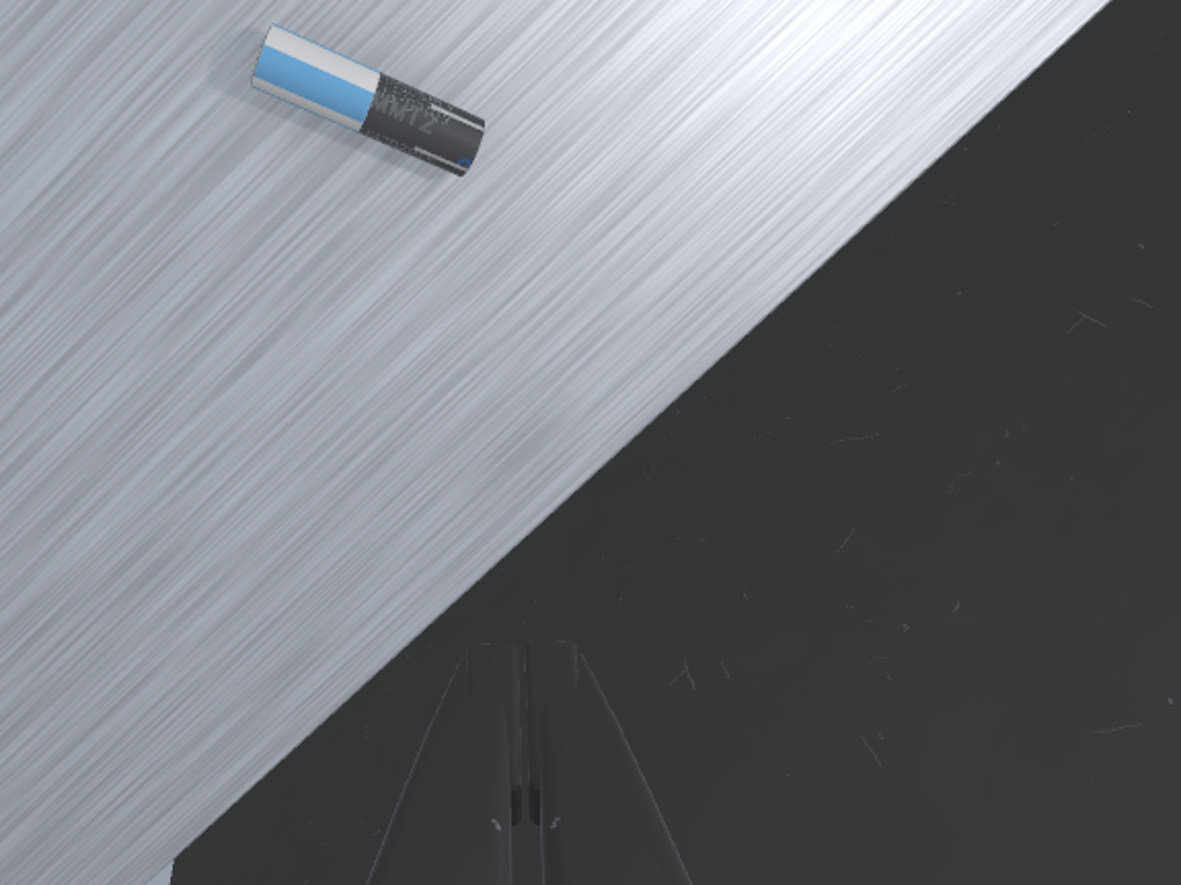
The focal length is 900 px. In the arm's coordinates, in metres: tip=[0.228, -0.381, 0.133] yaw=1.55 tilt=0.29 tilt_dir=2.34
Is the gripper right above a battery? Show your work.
Battery: pixel (366, 101)
Spot straight below the gripper: (393, 300)
Offset right in the picture ≈ -0.005 m
Offset up in the picture ≈ 0.062 m
Picture right, in the arm's axes = (cos(yaw), sin(yaw)) = (cos(1.55), sin(1.55)) = (0.021, 1.000)
Picture up, in the arm's axes = (-sin(yaw), cos(yaw)) = (-1.000, 0.021)
Move = offset right × picture right + offset up × picture up = -0.005 × (0.021, 1.000) + 0.062 × (-1.000, 0.021) = (-0.062, -0.004) m
Target = tip + move = (0.228, -0.381) + (-0.062, -0.004) = (0.166, -0.385) m
Distance to move = √((-0.062)² + (-0.004)²) = 0.062 m
Lined up (within 0.02 m)? 0.062 ≥ 0.02, so no
